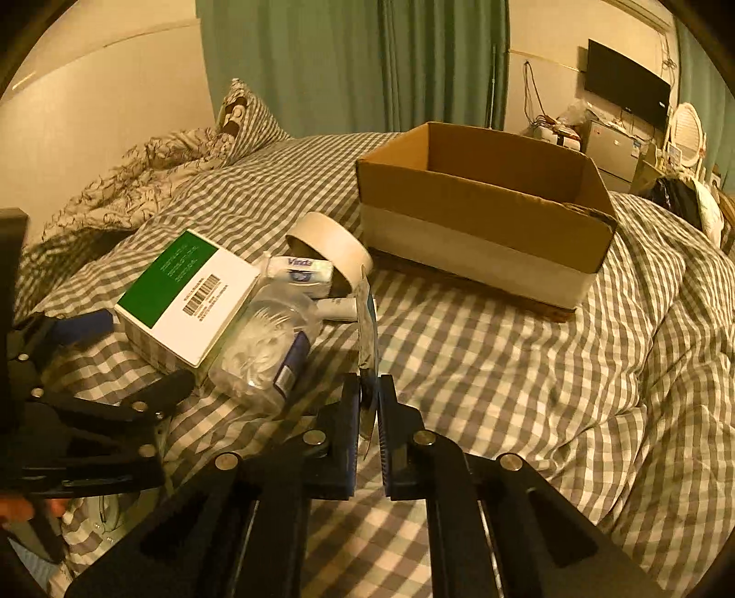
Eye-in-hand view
**I want to know how far point (374, 160) is from the camera.**
23.5 cm

**Relative to the camera, is point (209, 166) nearer than point (472, 186)?**
Nope

**In terms of distance from the camera, by what margin does point (436, 317) exceed point (538, 516)?**
18.1 cm

**Need depth of point (591, 317) from the camera.**
21.3 cm

**Check whether the distance from the camera to point (488, 261) exceeds 30 cm.**
Nope

**Q: distance between point (436, 317) and point (538, 516)?**
18.7 cm

